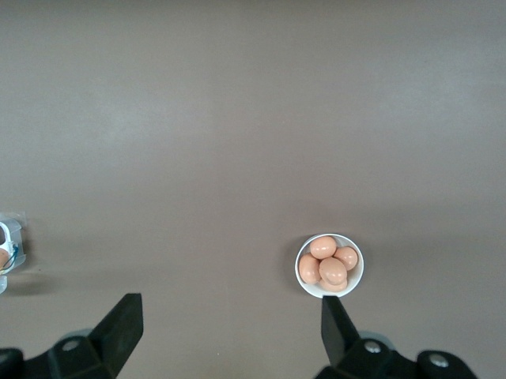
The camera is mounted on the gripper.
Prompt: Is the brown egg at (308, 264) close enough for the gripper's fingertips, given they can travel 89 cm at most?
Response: yes

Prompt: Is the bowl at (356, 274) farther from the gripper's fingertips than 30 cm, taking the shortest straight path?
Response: yes

